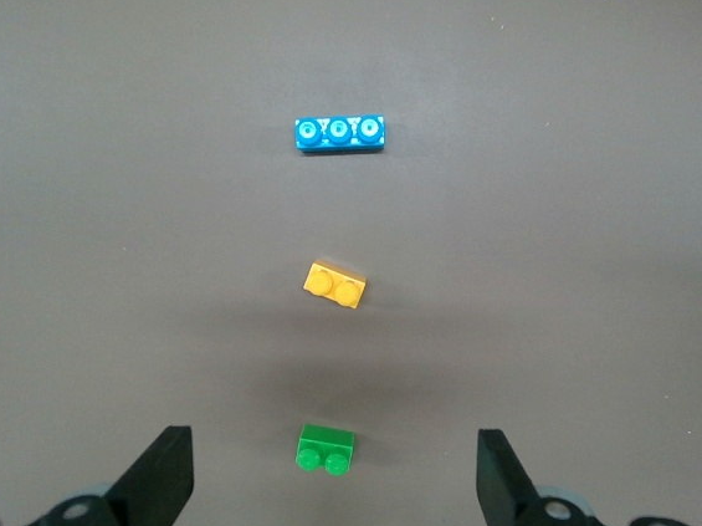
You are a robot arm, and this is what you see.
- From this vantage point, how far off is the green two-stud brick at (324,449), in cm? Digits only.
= 55
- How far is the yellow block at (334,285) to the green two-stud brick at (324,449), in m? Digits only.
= 0.19
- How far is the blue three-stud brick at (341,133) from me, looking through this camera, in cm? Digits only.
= 50
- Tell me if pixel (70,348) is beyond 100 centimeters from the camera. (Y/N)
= N.
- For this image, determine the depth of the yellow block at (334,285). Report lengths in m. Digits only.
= 0.53
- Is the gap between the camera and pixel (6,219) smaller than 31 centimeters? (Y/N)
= N.
